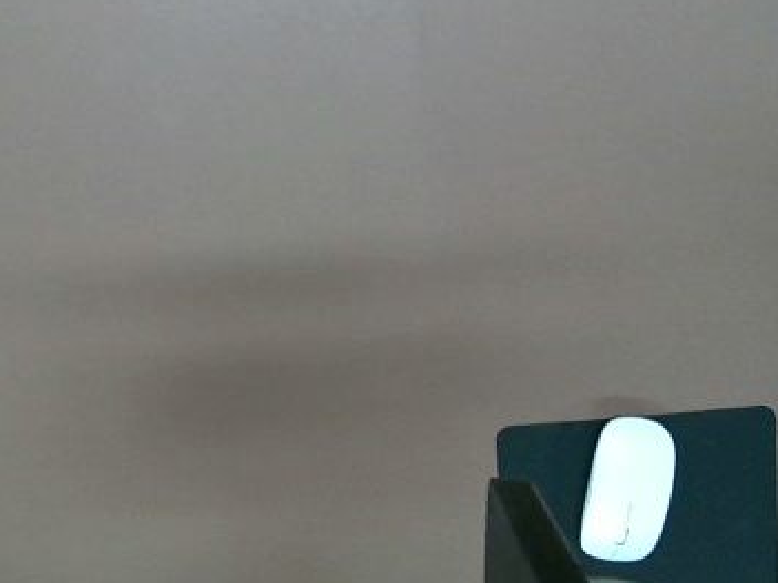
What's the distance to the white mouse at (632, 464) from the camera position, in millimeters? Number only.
621
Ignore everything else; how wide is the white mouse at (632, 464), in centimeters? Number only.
6.2
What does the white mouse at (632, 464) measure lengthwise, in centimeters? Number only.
11.2
